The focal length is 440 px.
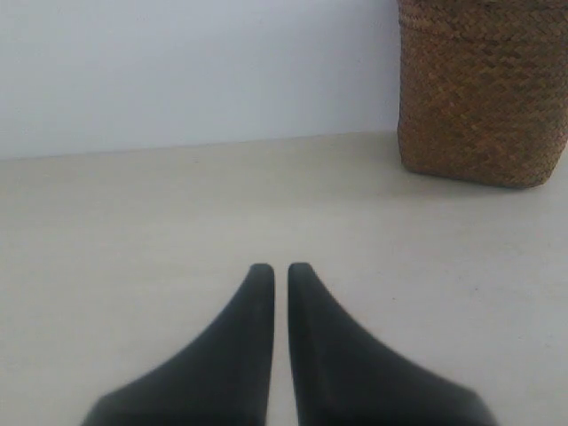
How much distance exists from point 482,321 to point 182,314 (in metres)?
0.244

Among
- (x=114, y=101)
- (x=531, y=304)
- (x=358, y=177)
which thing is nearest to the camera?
(x=531, y=304)

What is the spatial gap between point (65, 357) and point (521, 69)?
0.469m

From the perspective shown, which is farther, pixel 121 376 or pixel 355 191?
pixel 355 191

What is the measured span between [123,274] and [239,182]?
0.644 ft

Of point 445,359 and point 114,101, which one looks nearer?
point 445,359

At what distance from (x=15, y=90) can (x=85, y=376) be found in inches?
18.36

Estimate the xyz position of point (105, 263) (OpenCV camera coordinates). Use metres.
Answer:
(-0.177, 0.070, 0.440)

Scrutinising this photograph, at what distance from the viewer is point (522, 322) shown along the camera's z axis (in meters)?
0.345

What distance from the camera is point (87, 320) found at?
0.374m

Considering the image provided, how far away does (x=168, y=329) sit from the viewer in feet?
1.181

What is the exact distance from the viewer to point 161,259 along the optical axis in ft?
1.442

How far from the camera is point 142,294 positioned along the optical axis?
0.398 m

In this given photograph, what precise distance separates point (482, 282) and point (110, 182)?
0.462 m

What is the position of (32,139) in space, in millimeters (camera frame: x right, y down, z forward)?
(-375, -80, 662)

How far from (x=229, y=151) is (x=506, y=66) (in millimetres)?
376

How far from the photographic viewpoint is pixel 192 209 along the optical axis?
516 millimetres

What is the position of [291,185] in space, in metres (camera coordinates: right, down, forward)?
(0.012, -0.010, 0.554)

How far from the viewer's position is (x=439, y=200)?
0.503 meters

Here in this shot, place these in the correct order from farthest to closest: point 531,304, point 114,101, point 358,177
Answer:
point 114,101, point 358,177, point 531,304

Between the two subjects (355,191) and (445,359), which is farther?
(355,191)

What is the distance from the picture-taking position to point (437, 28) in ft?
1.433

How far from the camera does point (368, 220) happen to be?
476mm
